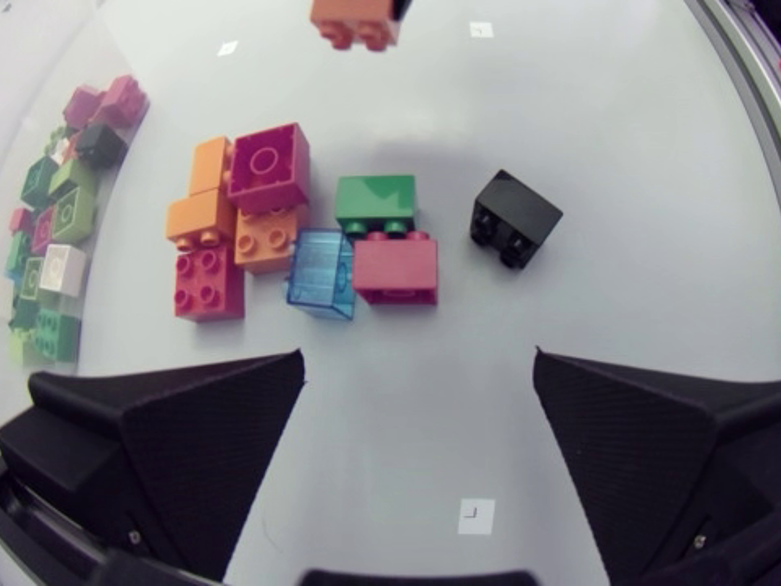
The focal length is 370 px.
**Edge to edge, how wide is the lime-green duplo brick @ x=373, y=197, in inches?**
0.9 in

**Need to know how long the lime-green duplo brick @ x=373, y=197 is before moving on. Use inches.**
1.2 in

